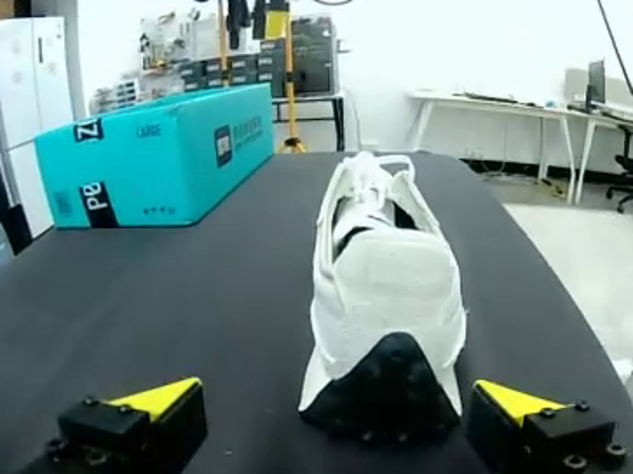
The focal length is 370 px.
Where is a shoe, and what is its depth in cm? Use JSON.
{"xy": [381, 286], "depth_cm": 14.4}
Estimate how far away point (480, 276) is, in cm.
32.1
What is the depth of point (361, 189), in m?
0.272
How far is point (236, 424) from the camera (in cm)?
19.1
